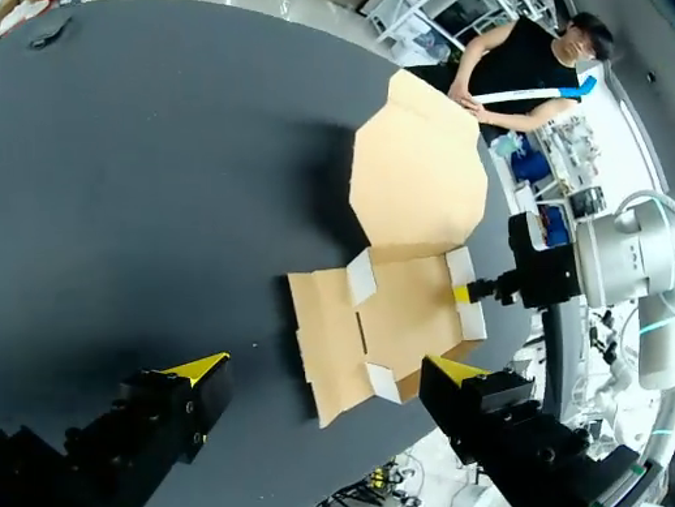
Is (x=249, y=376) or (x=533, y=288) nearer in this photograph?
(x=249, y=376)

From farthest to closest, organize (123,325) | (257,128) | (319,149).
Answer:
(319,149) → (257,128) → (123,325)

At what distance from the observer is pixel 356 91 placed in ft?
1.247

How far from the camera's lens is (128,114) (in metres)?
0.181

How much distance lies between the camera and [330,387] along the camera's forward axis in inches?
8.91

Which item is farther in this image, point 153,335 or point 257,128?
point 257,128

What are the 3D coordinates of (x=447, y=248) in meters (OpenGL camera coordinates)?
(0.152, 0.008, -0.360)

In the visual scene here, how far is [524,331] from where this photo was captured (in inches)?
21.72

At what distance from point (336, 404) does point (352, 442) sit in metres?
0.053

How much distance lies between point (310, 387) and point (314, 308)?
73 millimetres

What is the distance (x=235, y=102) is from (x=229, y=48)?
4.30 inches

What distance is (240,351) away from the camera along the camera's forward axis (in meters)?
0.199

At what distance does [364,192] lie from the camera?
22.1 centimetres

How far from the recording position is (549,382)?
95.7 cm

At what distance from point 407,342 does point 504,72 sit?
1186 mm

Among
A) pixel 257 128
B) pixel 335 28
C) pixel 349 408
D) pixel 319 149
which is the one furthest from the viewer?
pixel 335 28

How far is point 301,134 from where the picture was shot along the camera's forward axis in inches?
11.53

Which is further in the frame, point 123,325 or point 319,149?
point 319,149

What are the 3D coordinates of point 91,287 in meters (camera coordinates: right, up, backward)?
(-0.181, -0.024, -0.142)

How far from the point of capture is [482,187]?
0.343 m

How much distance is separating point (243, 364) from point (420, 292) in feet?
0.753

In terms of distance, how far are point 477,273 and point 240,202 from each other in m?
0.404

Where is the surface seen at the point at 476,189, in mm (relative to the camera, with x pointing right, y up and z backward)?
(188, 87, -333)
